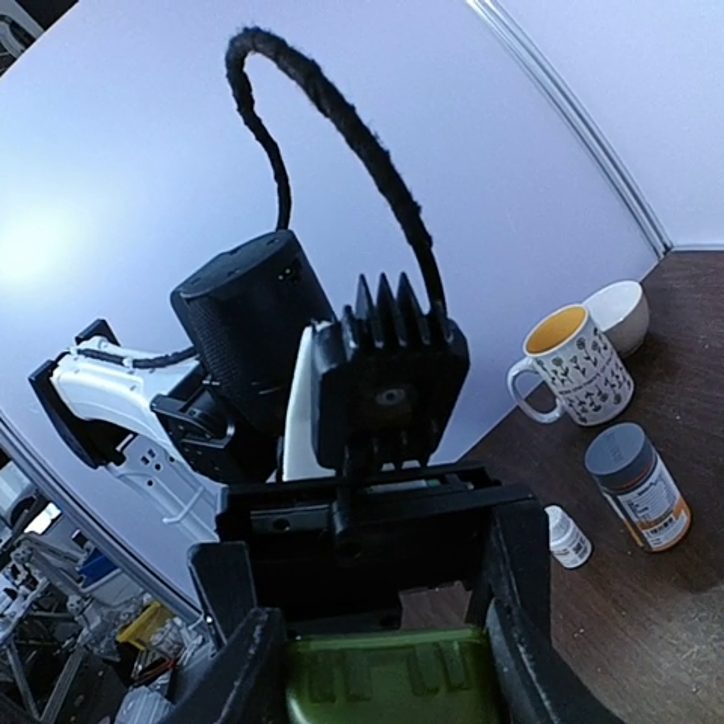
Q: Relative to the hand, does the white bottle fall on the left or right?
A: right
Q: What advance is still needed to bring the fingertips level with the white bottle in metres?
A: 0.245 m
